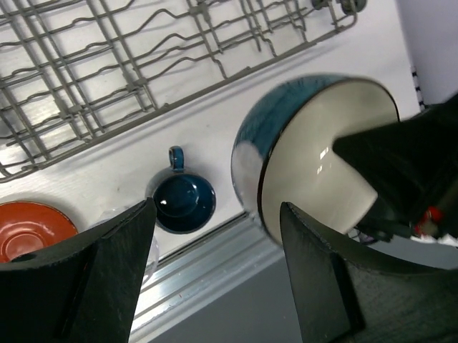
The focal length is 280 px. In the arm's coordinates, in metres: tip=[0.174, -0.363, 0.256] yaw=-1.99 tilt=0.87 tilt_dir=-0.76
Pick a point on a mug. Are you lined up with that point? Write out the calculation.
Mug: at (283, 161)
Spot straight below the gripper: (160, 175)
Gap right in the picture ≈ 0.068 m
Gap up in the picture ≈ 0.023 m
Picture right, in the arm's axes = (cos(yaw), sin(yaw)) = (cos(-1.99), sin(-1.99)) = (-0.407, -0.913)
Picture up, in the arm's axes = (-sin(yaw), cos(yaw)) = (0.913, -0.407)
Move = gap right * picture right + gap up * picture up = 0.068 * (-0.407, -0.913) + 0.023 * (0.913, -0.407) = (-0.007, -0.071) m
New position = tip + move = (0.174, -0.363) + (-0.007, -0.071) = (0.167, -0.434) m
Length of the move = sqrt((-0.007)^2 + (-0.071)^2) = 0.071 m
Lined up (within 0.02 m)? 0.071 >= 0.02, so no
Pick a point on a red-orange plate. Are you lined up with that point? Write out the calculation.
Red-orange plate: at (32, 226)
Spot straight below the gripper: (160, 175)
Gap right in the picture ≈ -0.145 m
Gap up in the picture ≈ -0.059 m
Picture right, in the arm's axes = (cos(yaw), sin(yaw)) = (cos(-1.99), sin(-1.99)) = (-0.407, -0.913)
Picture up, in the arm's axes = (-sin(yaw), cos(yaw)) = (0.913, -0.407)
Move = gap right * picture right + gap up * picture up = -0.145 * (-0.407, -0.913) + (-0.059) * (0.913, -0.407) = (0.005, 0.156) m
New position = tip + move = (0.174, -0.363) + (0.005, 0.156) = (0.179, -0.207) m
Length of the move = sqrt(0.005^2 + 0.156^2) = 0.156 m
Lined up (within 0.02 m)? 0.156 >= 0.02, so no
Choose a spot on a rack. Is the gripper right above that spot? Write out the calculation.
Rack: at (93, 68)
Spot straight below the gripper: (160, 175)
Gap right in the picture ≈ -0.075 m
Gap up in the picture ≈ 0.130 m
Picture right, in the arm's axes = (cos(yaw), sin(yaw)) = (cos(-1.99), sin(-1.99)) = (-0.407, -0.913)
Picture up, in the arm's axes = (-sin(yaw), cos(yaw)) = (0.913, -0.407)
Move = gap right * picture right + gap up * picture up = -0.075 * (-0.407, -0.913) + 0.130 * (0.913, -0.407) = (0.149, 0.016) m
New position = tip + move = (0.174, -0.363) + (0.149, 0.016) = (0.323, -0.347) m
Length of the move = sqrt(0.149^2 + 0.016^2) = 0.150 m
Lined up (within 0.02 m)? 0.150 >= 0.02, so no
